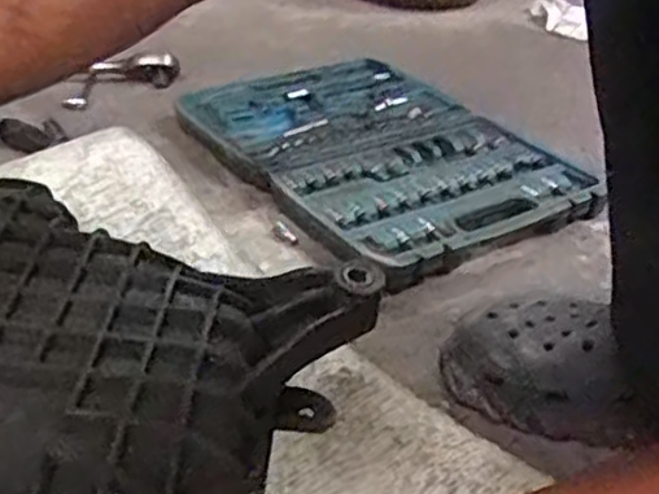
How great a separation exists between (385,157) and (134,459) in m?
0.566

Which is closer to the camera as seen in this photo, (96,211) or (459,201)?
(96,211)

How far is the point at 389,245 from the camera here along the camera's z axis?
0.688 metres

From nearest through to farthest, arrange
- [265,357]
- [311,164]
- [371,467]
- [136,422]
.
[136,422] < [265,357] < [371,467] < [311,164]

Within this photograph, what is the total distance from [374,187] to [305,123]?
0.157 m

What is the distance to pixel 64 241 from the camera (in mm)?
387

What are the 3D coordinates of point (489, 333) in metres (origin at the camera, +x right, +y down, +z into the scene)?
(0.105, 0.057, 0.547)

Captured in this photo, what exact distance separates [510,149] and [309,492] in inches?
19.38

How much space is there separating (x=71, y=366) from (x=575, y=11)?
1158 millimetres

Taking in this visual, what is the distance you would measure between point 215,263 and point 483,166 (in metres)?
0.324

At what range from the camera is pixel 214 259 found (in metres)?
0.615

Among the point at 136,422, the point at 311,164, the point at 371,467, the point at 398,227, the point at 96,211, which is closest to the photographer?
the point at 136,422

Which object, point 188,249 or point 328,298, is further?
point 188,249

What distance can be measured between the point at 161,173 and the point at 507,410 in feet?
1.026

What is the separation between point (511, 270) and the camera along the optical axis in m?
0.710

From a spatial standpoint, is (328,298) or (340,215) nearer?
(328,298)

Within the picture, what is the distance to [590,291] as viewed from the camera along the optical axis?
67.9 centimetres

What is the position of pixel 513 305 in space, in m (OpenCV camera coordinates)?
(0.127, 0.040, 0.576)

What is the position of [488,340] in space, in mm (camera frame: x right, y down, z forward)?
(103, 61, 543)

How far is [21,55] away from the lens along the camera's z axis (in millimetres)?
278

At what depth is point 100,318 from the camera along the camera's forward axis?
0.350 meters

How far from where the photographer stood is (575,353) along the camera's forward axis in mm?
520

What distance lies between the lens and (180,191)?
2.097 ft
